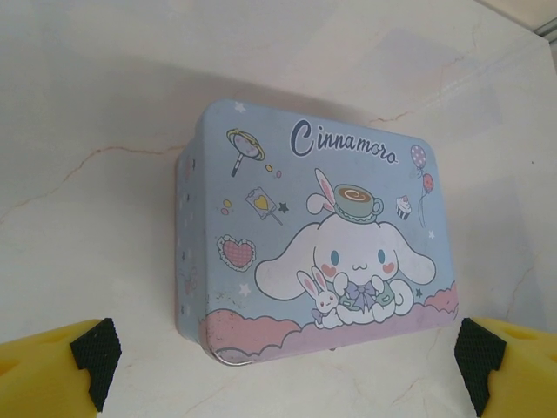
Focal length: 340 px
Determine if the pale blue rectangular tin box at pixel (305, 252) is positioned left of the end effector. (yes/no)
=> No
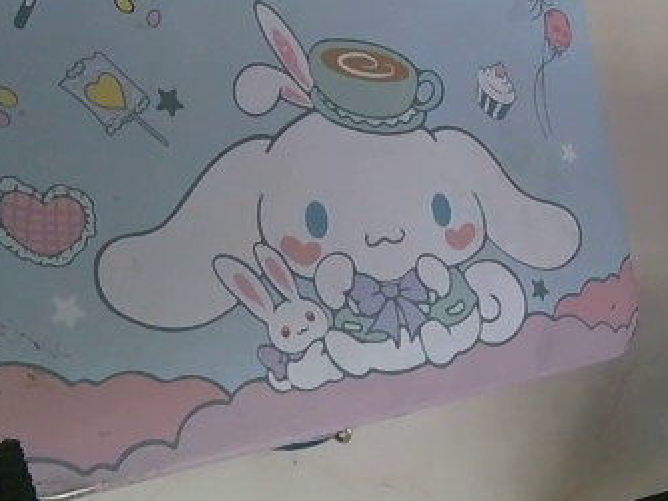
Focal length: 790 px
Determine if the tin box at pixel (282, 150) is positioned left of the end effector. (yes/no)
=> Yes
